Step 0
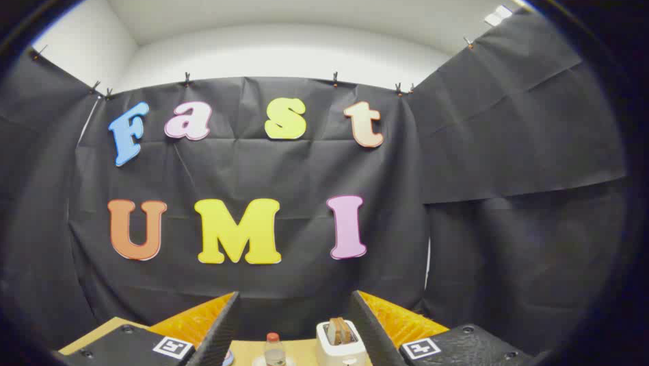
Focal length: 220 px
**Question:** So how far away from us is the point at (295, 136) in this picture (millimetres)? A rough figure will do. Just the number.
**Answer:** 997

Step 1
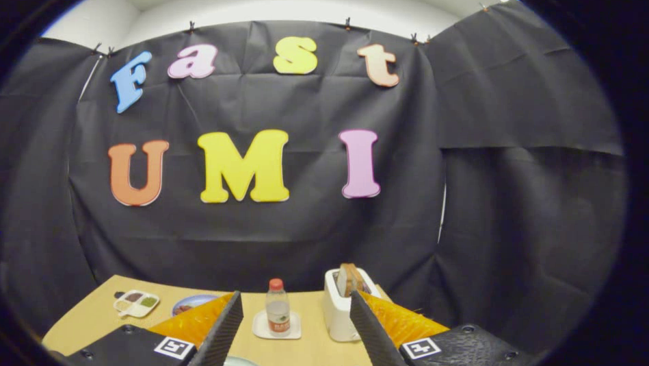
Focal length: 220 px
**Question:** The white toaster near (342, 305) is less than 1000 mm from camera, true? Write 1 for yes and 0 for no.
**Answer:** 1

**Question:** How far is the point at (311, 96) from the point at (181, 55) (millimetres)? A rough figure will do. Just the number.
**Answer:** 703

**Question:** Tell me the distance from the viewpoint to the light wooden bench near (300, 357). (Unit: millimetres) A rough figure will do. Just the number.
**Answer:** 377

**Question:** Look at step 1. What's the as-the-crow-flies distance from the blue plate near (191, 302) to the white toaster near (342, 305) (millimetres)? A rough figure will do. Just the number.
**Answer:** 514

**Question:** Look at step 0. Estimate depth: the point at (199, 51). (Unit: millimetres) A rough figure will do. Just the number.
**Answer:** 1044

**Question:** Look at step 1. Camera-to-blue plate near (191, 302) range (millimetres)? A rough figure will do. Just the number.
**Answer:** 529

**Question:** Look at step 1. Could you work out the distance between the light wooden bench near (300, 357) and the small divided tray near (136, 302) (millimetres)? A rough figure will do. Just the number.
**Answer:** 587

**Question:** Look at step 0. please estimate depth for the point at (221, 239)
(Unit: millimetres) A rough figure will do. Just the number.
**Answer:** 790

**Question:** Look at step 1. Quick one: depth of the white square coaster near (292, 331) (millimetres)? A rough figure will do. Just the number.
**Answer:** 476

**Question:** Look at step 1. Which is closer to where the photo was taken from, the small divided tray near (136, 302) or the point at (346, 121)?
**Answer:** small divided tray near (136, 302)

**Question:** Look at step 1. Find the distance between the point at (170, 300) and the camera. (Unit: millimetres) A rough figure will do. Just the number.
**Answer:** 521

